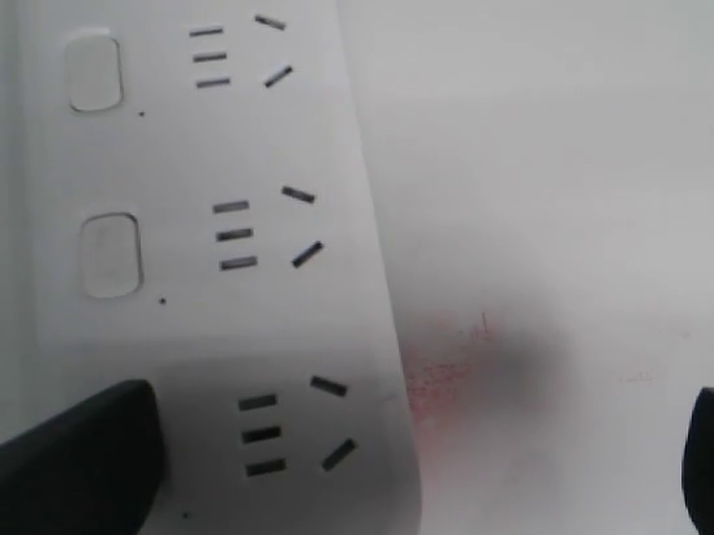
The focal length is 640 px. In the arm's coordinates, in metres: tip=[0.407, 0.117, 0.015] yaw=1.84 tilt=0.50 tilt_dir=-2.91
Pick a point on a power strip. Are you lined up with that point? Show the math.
Power strip: at (206, 246)
Going straight down, the gripper lands at: (421, 462)
Gap right in the picture ≈ -0.044 m
Gap up in the picture ≈ 0.042 m
Picture right, in the arm's axes = (cos(yaw), sin(yaw)) = (cos(1.84), sin(1.84)) = (-0.266, 0.964)
Picture up, in the arm's axes = (-sin(yaw), cos(yaw)) = (-0.964, -0.266)
Move = gap right * picture right + gap up * picture up = -0.044 * (-0.266, 0.964) + 0.042 * (-0.964, -0.266) = (-0.029, -0.054) m
New position = tip + move = (0.407, 0.117) + (-0.029, -0.054) = (0.378, 0.063) m
Length of the move = sqrt((-0.029)^2 + (-0.054)^2) = 0.061 m
Lined up (within 0.02 m)? 0.061 >= 0.02, so no
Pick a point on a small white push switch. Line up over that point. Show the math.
Small white push switch: at (94, 65)
Going straight down, the gripper lands at: (421, 462)
Gap right in the picture ≈ -0.070 m
Gap up in the picture ≈ 0.081 m
Picture right, in the arm's axes = (cos(yaw), sin(yaw)) = (cos(1.84), sin(1.84)) = (-0.266, 0.964)
Picture up, in the arm's axes = (-sin(yaw), cos(yaw)) = (-0.964, -0.266)
Move = gap right * picture right + gap up * picture up = -0.070 * (-0.266, 0.964) + 0.081 * (-0.964, -0.266) = (-0.059, -0.089) m
New position = tip + move = (0.407, 0.117) + (-0.059, -0.089) = (0.348, 0.028) m
Length of the move = sqrt((-0.059)^2 + (-0.089)^2) = 0.107 m
Lined up before moving (within 0.02 m)? 0.107 >= 0.02, so no
